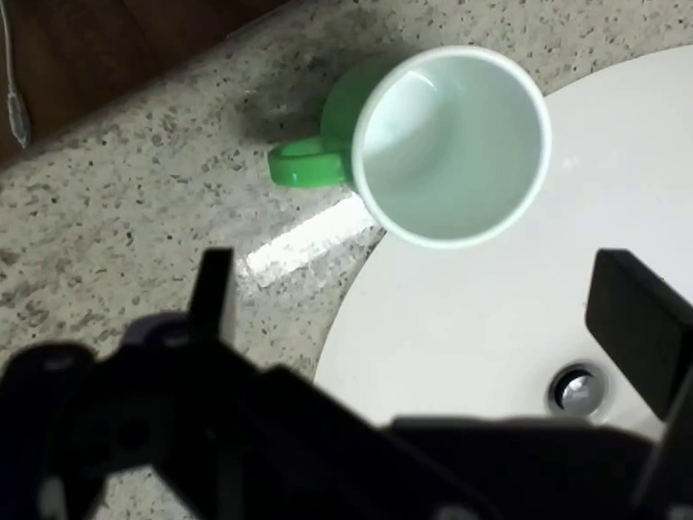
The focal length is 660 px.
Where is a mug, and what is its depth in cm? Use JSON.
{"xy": [434, 139], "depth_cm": 33.4}
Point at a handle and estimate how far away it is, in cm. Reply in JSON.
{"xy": [306, 166], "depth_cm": 25.5}
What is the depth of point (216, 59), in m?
0.31
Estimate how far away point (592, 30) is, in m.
0.34
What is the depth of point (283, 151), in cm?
28.8
